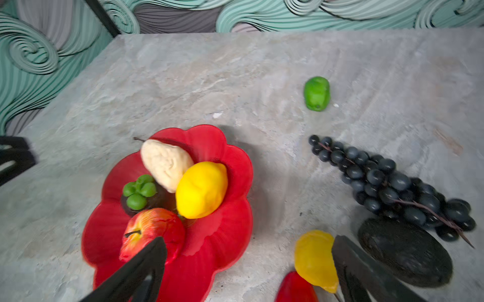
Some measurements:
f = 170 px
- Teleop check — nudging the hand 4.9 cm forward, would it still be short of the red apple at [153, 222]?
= Yes
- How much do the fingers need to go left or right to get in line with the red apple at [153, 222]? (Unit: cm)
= left: 11.7
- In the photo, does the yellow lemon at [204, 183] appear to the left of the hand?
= Yes
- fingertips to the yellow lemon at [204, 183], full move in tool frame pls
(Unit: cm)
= left: 6.0 / down: 6.0 / forward: 13.2
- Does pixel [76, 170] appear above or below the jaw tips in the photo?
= Above
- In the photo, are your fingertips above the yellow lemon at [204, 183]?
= No
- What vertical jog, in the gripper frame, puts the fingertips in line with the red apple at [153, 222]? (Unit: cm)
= down: 8.6
